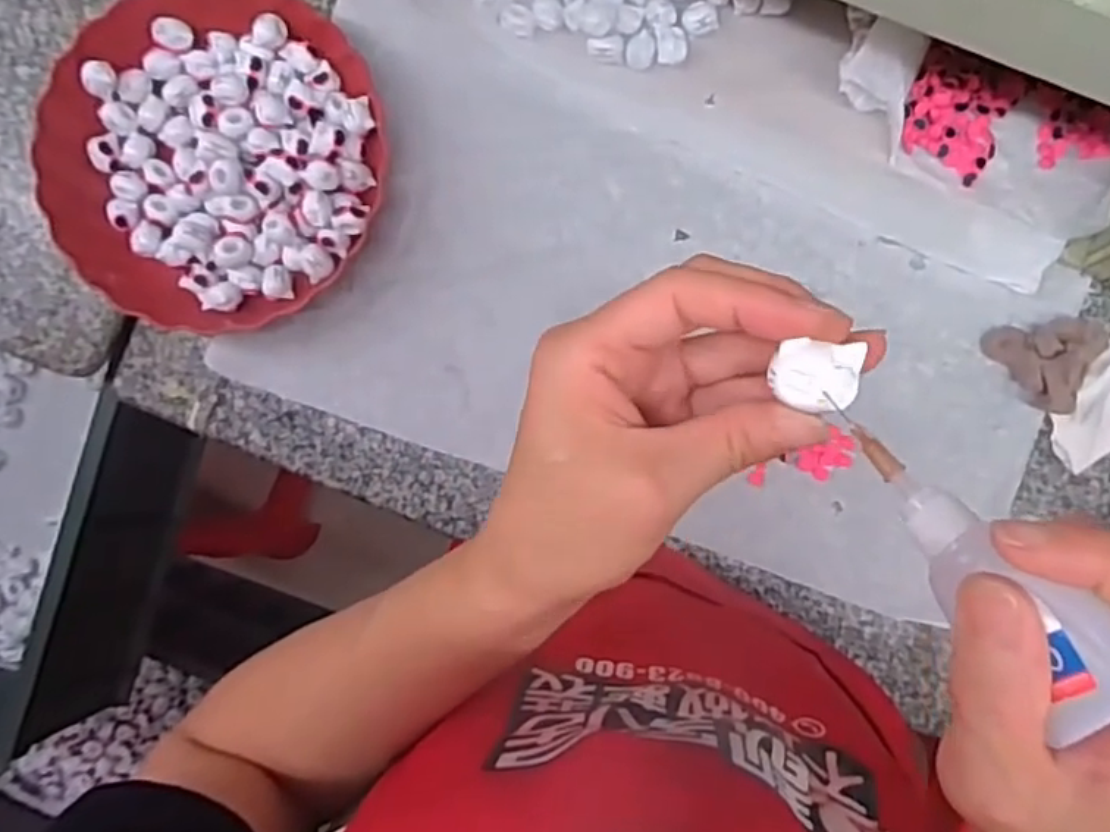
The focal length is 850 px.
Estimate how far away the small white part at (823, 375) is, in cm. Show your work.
Endpoints: (767, 372), (862, 372)
True size ≈ 2.7 cm
Apparent size = 862 - 767 = 95 px
Distance = focal length × true size / apparent size = 850 × 2.7 / 95 = 24.2 cm
